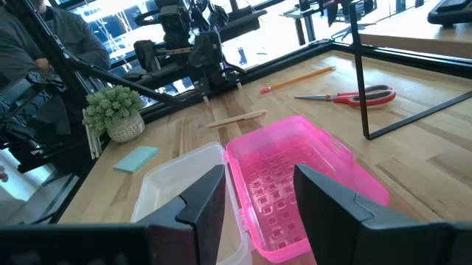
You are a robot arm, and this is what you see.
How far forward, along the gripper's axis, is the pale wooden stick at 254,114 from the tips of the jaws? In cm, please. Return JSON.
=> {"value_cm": 40.0}
